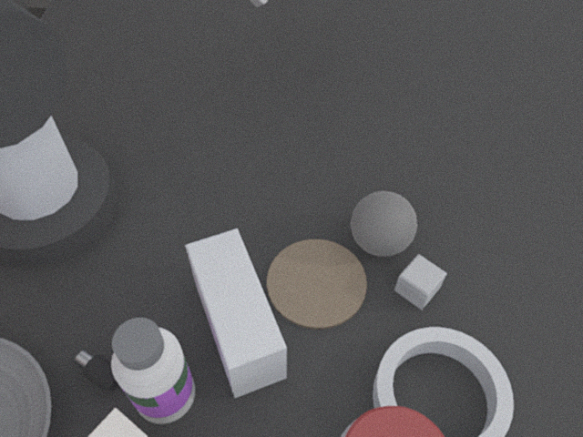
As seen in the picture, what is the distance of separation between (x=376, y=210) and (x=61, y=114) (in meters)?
0.359

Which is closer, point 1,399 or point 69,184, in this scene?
point 1,399

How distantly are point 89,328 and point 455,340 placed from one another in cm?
29.4

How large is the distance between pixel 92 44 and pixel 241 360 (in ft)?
1.517

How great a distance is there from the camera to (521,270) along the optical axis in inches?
19.87

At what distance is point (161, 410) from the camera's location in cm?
40.0

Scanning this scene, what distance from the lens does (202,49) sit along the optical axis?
671 mm

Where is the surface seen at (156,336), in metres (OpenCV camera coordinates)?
(-0.084, 0.073, 0.356)

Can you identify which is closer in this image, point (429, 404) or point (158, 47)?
point (429, 404)

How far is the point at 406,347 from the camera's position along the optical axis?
17.22 inches

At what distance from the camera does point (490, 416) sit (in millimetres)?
422

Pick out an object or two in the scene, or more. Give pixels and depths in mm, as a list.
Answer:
- cube (420, 281): 465 mm

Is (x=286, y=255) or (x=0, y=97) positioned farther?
(x=286, y=255)

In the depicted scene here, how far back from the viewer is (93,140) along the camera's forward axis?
0.587 m

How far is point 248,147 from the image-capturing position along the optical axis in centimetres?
58.4

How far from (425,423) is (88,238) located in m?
0.328

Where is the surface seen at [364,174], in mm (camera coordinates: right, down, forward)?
(73, -44, 566)

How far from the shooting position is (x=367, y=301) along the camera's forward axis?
1.594ft
